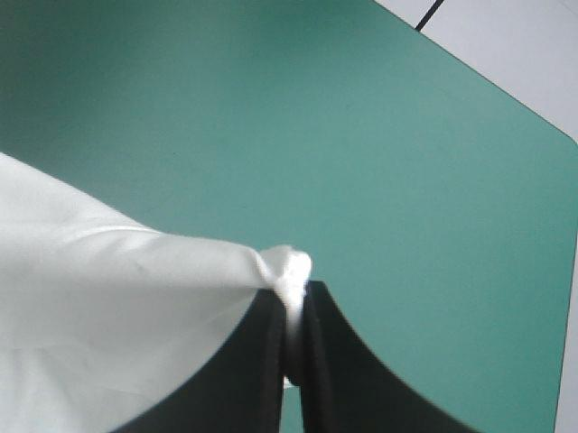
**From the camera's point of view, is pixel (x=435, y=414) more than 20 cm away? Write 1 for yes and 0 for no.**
0

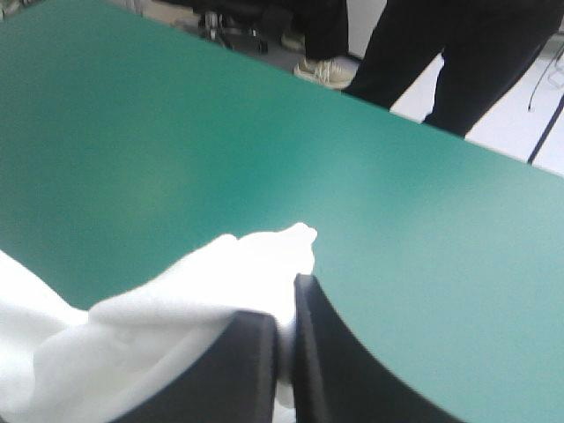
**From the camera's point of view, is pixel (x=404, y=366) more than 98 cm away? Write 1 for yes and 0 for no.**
0

